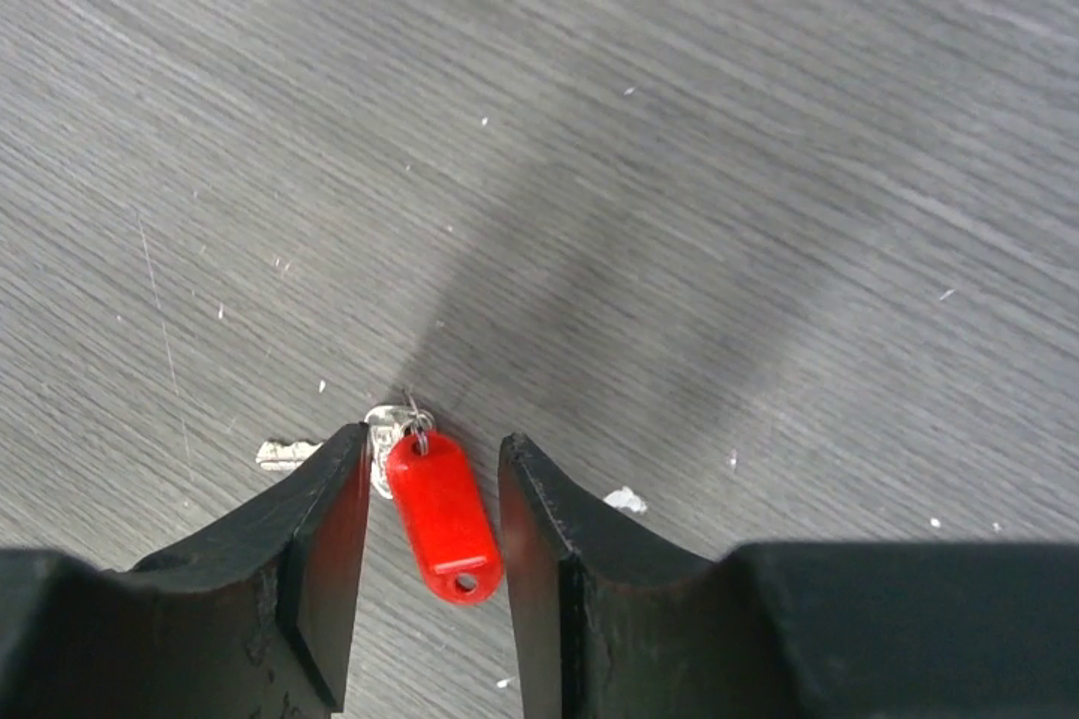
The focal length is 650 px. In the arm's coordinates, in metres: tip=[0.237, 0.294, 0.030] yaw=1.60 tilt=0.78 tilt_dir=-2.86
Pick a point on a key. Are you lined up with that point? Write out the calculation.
Key: pixel (442, 514)
Where the gripper would land if it went straight down: (447, 430)
Error right in the picture ≈ 0.000 m
Error up in the picture ≈ -0.021 m
Picture right, in the arm's axes = (cos(yaw), sin(yaw)) = (cos(1.60), sin(1.60)) = (-0.029, 1.000)
Picture up, in the arm's axes = (-sin(yaw), cos(yaw)) = (-1.000, -0.029)
Move = error right × picture right + error up × picture up = 0.000 × (-0.029, 1.000) + (-0.021) × (-1.000, -0.029) = (0.021, 0.001) m
New position = tip + move = (0.237, 0.294) + (0.021, 0.001) = (0.258, 0.295) m
Distance to move = √(0.021² + 0.001²) = 0.021 m
Lined up (within 0.02 m)? 0.021 ≥ 0.02, so no
